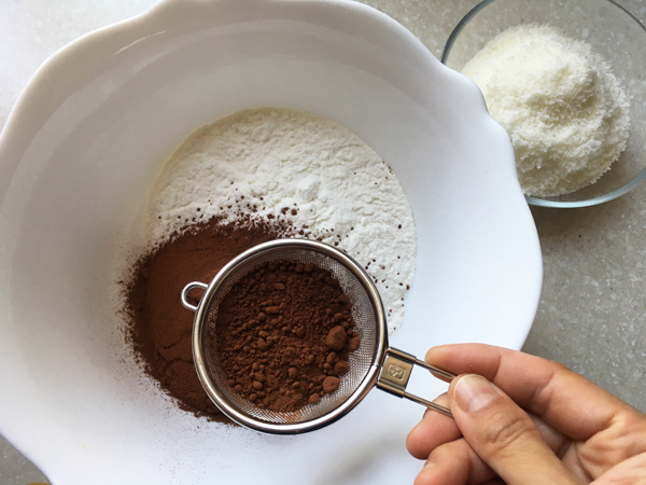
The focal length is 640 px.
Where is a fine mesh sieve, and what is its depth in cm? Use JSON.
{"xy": [359, 362], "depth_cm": 25.0}
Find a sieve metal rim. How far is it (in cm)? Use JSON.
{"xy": [204, 317], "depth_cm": 25.2}
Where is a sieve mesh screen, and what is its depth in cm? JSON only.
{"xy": [355, 358], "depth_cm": 25.2}
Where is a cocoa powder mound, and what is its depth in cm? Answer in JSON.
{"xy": [168, 310], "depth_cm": 26.3}
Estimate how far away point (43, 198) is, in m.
0.247
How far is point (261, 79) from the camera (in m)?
0.271
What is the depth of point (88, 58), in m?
0.234
